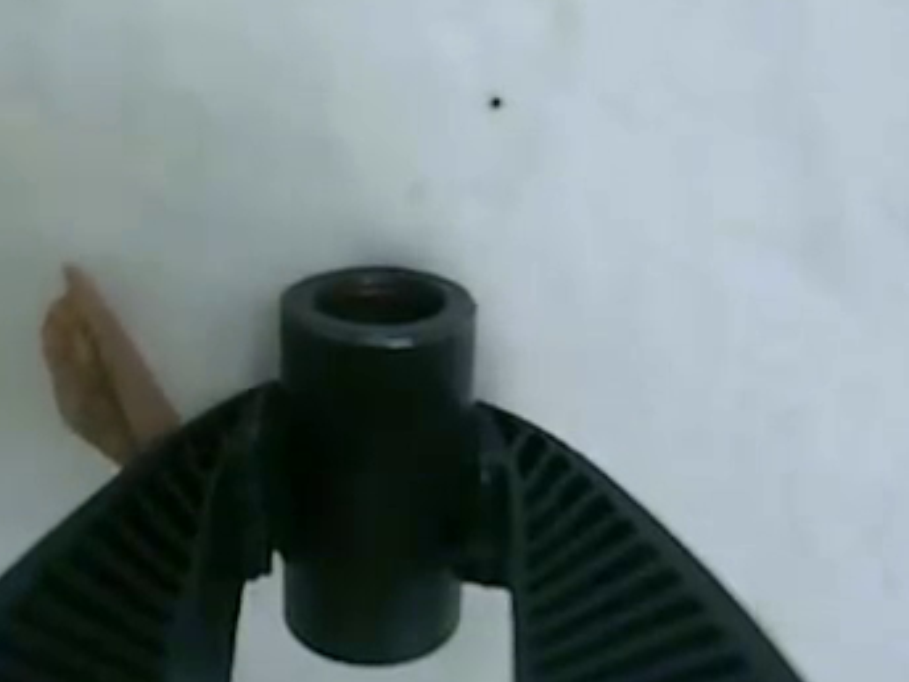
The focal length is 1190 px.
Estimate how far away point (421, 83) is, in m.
0.105
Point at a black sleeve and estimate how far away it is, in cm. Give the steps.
Position in the image: (376, 461)
Edges: (377, 268), (382, 664)
Size in pixels = sqrt((382 - 377)^2 + (664 - 268)^2) = 396 px
Real size ≈ 3.9 cm
Distance from the camera = focal length * real size / size in pixels = 1190 * 3.9 / 396 = 11.7 cm
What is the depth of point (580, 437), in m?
0.119
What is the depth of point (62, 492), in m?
0.123
